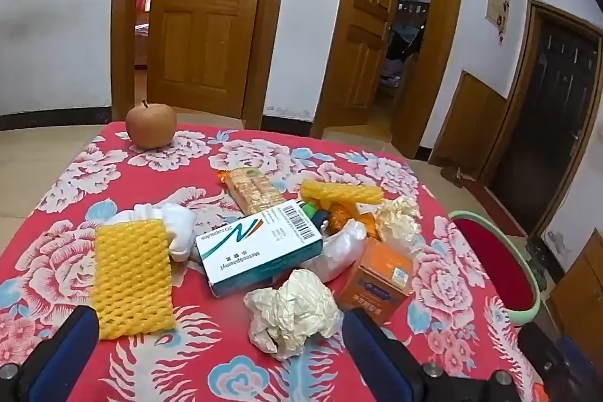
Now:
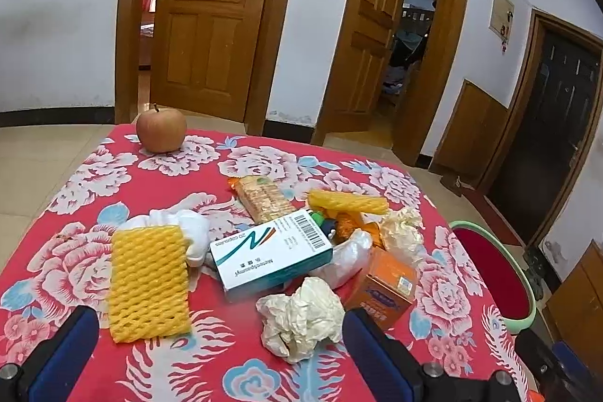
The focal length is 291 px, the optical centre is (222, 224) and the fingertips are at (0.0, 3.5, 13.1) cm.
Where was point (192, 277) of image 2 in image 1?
[177, 271]
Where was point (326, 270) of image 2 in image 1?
[317, 262]
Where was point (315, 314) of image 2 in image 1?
[304, 308]
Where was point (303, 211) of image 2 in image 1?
[292, 202]
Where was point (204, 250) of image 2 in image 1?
[189, 244]
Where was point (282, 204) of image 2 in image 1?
[272, 196]
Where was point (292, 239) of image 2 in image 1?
[280, 230]
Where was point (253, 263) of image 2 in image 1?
[239, 256]
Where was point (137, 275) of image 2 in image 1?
[120, 271]
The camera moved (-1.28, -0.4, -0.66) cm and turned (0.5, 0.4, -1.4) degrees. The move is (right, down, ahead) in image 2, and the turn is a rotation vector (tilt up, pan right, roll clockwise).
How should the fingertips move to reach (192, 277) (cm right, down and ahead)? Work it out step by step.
Same point in image 1: (177, 271)
Lens distortion: small
With the camera's turn undone = (177, 271) rotated by (-0.5, -0.4, 1.4) degrees = (174, 273)
Parallax in x = 174 − 192 = -18 px
Pixels from centre = 174 − 222 = -48 px
Depth = (focal length × move right − pixels from centre × move ahead) / parallax = (291 × (-1.28) − (-48) × (-0.66)) / (-18) = (-372.48 − 31.68) / (-18) = -404.16 / (-18) = 22.5 cm
Right of the camera = (x − centre x) × depth / focal length = (192 − 222) × 22.5 / 291 = -2.3 cm
Down from the camera = (y − centre y) × depth / focal length = (277 − 224) × 22.5 / 291 = 4.1 cm
Offset = (right, down, depth) − fingertips = (-2.3, 4.1, 22.5) − (0.0, 3.5, 13.1) = (-2.3, 0.6, 9.4) cm
Between the fingers? no
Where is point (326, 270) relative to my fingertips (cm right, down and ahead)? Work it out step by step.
Same point in image 1: (317, 262)
Lens distortion: too large to triangulate
Depth ≈ 22.1 cm
Right of the camera ≈ 8.4 cm
Down from the camera ≈ 3.6 cm
Offset = (right, down, depth) − fingertips = (8.4, 3.6, 22.1) − (0.0, 3.5, 13.1) = (8.4, 0.1, 9.0) cm
Between the fingers? no
